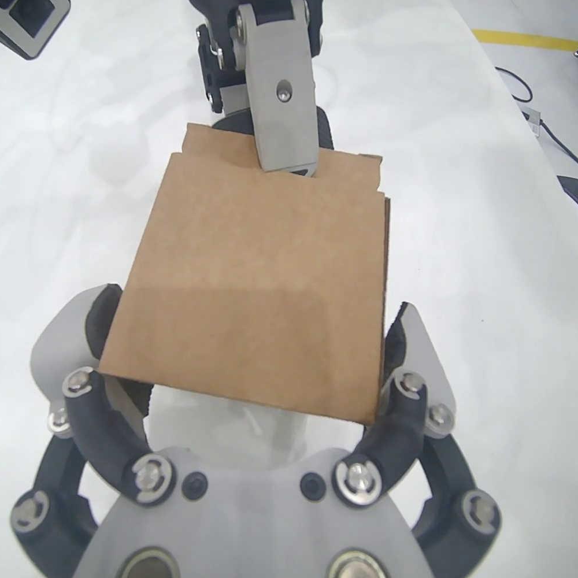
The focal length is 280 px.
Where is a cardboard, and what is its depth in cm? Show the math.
Pixel: (255, 292)
Opposite edges: (139, 248), (384, 294)
Size in pixels = sqrt((384 - 139)^2 + (294 - 248)^2) = 249 px
Actual size ≈ 8.2 cm
Depth = focal length * actual size / size in pixels = 280 * 8.2 / 249 = 9.2 cm
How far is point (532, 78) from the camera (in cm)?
108.6
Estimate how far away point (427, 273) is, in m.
0.182
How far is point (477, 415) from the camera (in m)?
0.156
